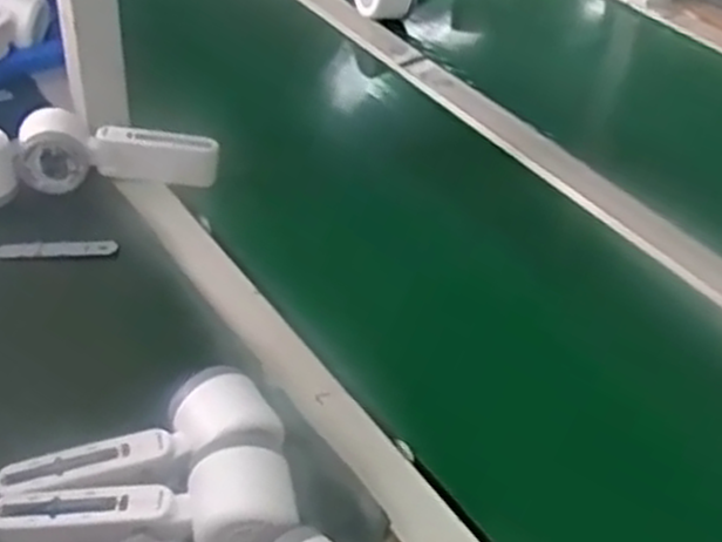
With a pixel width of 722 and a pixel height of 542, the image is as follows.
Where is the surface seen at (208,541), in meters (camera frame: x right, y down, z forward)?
(-0.086, 0.150, 0.513)

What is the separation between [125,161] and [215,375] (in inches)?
12.45

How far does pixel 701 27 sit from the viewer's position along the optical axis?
1137 millimetres

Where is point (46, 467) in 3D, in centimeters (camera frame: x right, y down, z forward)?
(-18.6, 11.6, 53.8)

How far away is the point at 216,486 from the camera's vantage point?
1.726 ft

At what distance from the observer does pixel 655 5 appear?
1.17 meters

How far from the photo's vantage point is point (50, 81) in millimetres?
932

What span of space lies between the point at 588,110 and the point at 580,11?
0.14m

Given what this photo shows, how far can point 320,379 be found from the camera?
0.68m

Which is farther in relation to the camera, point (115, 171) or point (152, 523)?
point (115, 171)

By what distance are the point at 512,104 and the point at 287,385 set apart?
0.86m

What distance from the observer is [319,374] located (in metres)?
0.68

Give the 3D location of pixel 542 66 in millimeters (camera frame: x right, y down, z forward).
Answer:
(250, -286, 1361)

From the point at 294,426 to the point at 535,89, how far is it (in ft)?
2.95

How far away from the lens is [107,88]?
813 millimetres

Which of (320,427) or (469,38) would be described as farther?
(469,38)

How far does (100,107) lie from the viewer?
818 millimetres

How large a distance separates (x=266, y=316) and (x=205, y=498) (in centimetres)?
21.7

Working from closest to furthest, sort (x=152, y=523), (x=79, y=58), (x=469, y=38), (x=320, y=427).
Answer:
(x=152, y=523) < (x=320, y=427) < (x=79, y=58) < (x=469, y=38)

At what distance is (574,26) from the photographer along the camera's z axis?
1322 mm

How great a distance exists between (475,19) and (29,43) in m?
0.64

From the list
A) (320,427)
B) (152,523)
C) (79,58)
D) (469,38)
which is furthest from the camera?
(469,38)

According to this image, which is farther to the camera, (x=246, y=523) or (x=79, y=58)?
(x=79, y=58)
